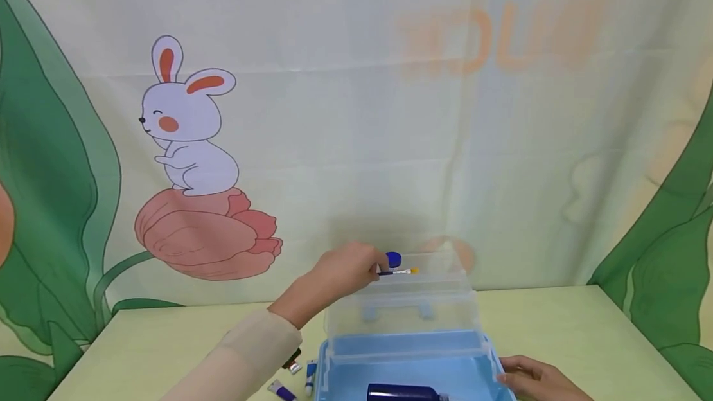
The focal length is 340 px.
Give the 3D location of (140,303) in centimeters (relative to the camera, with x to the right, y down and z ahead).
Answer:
(-43.2, 23.0, 71.5)

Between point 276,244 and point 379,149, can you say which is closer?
point 379,149

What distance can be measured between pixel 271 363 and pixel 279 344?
22mm

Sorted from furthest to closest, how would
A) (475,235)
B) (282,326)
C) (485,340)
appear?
(475,235)
(485,340)
(282,326)

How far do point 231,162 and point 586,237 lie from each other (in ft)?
2.162

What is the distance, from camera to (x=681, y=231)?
0.487 meters

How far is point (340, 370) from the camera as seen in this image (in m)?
0.567

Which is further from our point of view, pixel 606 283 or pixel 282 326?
pixel 606 283

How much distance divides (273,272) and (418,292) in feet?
0.944

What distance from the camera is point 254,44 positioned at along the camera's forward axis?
0.442 metres

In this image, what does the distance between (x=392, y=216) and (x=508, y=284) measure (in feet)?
1.070

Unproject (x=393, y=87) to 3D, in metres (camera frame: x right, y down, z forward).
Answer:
(0.052, -0.175, 0.477)

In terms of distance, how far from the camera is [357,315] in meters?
0.670

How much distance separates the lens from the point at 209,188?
0.548 meters

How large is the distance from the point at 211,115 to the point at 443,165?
355 mm

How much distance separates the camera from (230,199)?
0.565m

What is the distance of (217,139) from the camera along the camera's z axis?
1.663 feet

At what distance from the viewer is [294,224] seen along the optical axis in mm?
602

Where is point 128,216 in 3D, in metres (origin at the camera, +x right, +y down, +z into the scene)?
(-0.366, 0.029, 0.576)

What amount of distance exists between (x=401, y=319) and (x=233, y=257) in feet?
1.133

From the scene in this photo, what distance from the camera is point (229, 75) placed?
0.458m

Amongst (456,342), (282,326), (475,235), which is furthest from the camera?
(475,235)

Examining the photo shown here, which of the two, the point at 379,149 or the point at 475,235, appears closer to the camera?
the point at 379,149
